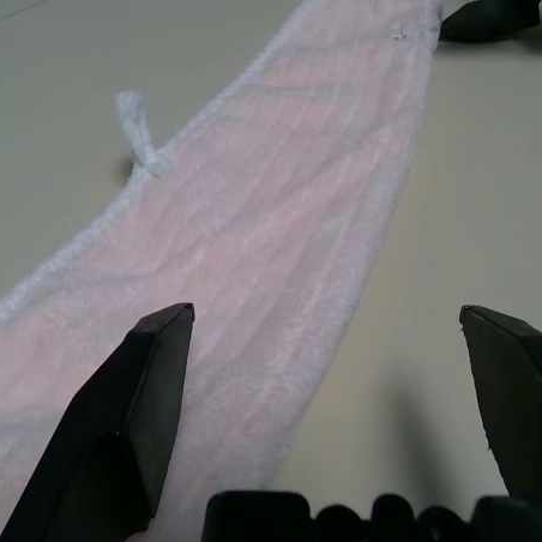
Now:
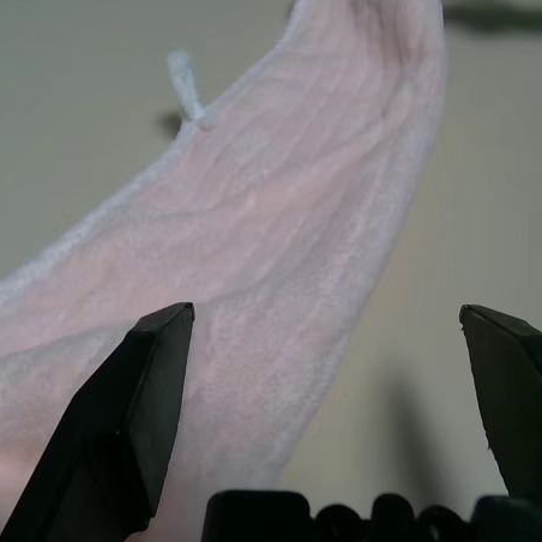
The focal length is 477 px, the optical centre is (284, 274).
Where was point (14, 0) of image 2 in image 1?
out of view
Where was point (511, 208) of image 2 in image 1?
[495, 241]
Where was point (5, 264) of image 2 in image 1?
out of view
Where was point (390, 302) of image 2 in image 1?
[361, 356]
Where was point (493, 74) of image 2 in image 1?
[478, 91]
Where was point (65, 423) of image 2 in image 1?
on the gripper
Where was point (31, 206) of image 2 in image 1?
out of view
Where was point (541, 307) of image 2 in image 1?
hidden
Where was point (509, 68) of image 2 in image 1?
[494, 84]
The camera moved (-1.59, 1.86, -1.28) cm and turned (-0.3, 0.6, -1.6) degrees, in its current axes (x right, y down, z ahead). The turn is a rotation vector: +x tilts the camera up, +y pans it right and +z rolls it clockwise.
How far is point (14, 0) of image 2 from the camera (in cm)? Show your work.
Same point in image 1: out of view, so can't triangulate
Estimated depth: about 36.4 cm
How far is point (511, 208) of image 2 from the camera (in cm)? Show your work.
Same point in image 1: (495, 241)
Lens distortion: small
Corrected for the turn = (495, 241) rotated by (0.3, -0.6, 1.6) degrees = (490, 244)
Parallax in y = 244 - 208 = 36 px
Pixels from centre = 244 - 274 = -30 px
Depth = (focal length * move down - pixels from centre * move ahead) / parallax = (477 * 1.86 - (-30) * (-1.28)) / 36 = (887.22 - 38.4) / 36 = 848.82 / 36 = 23.6 cm
